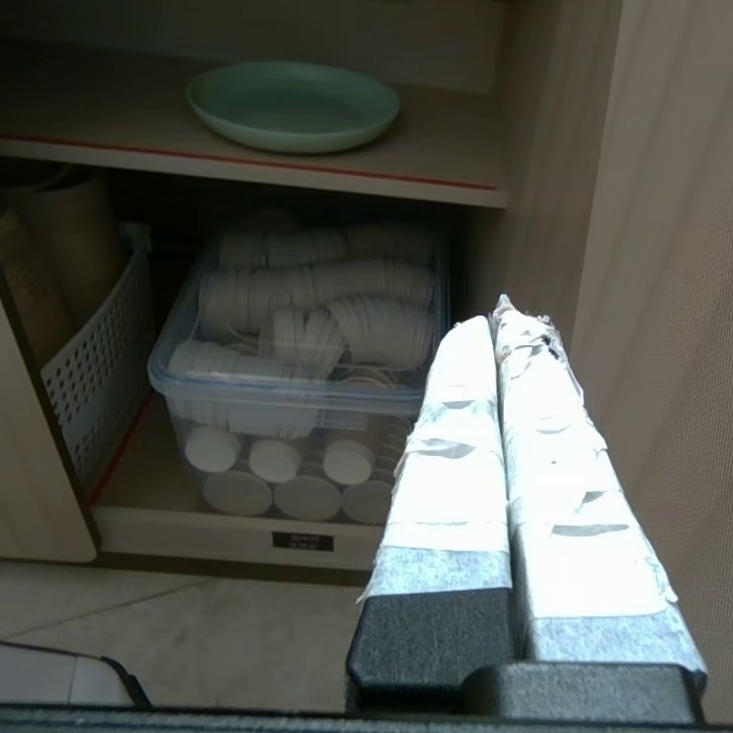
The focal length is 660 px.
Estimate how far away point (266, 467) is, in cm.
73.8
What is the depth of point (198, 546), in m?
0.77
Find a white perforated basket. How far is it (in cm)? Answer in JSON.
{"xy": [98, 355], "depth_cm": 76.4}
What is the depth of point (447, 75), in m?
0.78
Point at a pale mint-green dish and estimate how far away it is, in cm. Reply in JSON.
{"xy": [293, 104], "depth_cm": 66.7}
